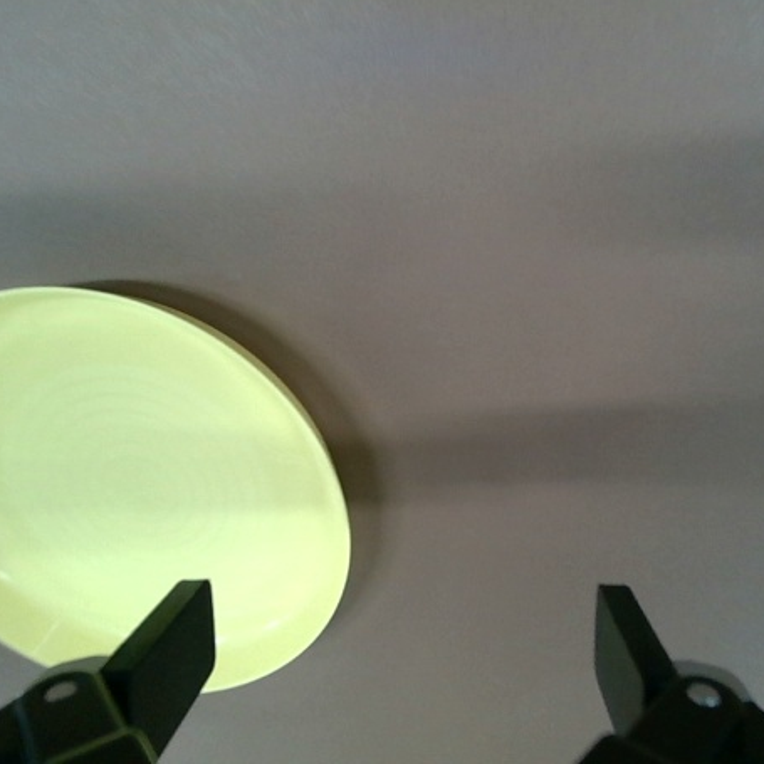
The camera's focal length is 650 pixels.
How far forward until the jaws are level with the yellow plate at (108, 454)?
Still 9.2 cm.

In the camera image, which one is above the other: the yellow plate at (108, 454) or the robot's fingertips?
In the camera image, the yellow plate at (108, 454) is above the robot's fingertips.

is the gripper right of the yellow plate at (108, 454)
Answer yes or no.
Yes.

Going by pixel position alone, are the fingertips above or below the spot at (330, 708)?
The fingertips appear above the spot at (330, 708) in the image.

